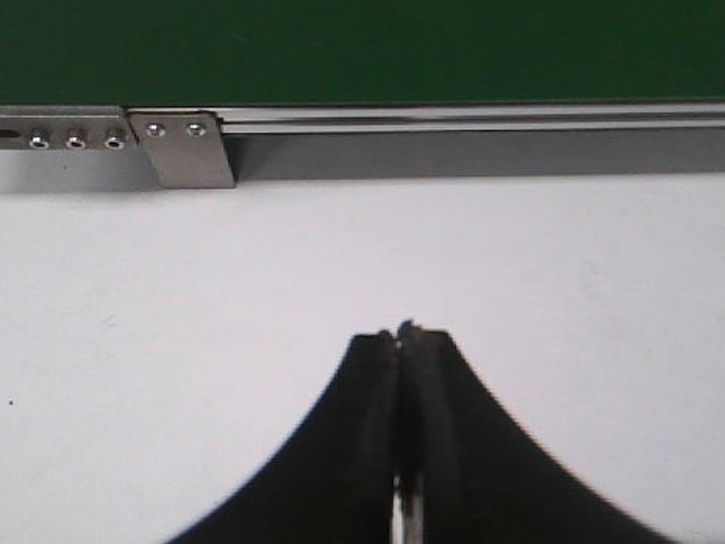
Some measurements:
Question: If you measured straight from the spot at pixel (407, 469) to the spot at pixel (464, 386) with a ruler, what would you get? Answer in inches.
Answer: approximately 0.7 inches

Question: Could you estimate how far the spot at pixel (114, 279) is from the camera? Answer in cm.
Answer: approximately 34.7 centimeters

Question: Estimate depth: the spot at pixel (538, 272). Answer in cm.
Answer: approximately 35.2 centimeters

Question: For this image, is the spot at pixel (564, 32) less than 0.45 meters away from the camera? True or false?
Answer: true

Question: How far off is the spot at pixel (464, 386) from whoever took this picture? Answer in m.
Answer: approximately 0.102 meters

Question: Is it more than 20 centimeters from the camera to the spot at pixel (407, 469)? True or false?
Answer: false

